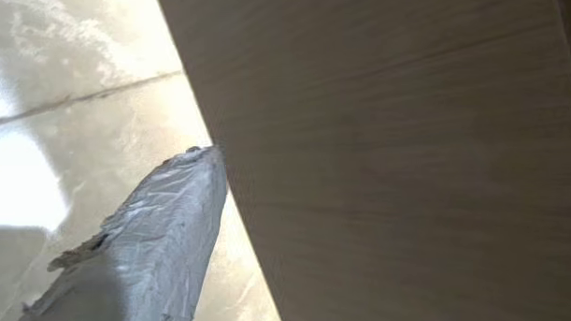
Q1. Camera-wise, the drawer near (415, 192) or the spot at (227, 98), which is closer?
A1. The drawer near (415, 192)

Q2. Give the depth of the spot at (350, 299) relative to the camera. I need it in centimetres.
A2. About 25.8 cm

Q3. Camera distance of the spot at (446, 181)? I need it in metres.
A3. About 0.174 m

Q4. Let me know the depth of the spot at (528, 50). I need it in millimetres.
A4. About 134 mm

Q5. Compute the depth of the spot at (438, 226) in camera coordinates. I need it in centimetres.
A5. About 18.4 cm

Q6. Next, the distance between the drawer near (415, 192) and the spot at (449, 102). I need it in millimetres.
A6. About 38 mm

